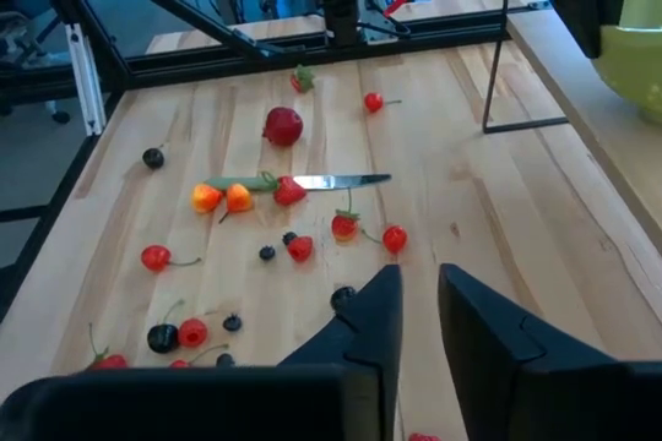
Input: Which way would a fan aimed from the small strawberry seen at (289, 191) at the red cherry seen at (394, 239) push the air, left or right as seen by the camera?
Output: right
Input: If the red cherry seen at (394, 239) and the small strawberry seen at (289, 191) swapped places, on which side of the small strawberry seen at (289, 191) would the red cherry seen at (394, 239) then be in the image, left or right?
Output: left
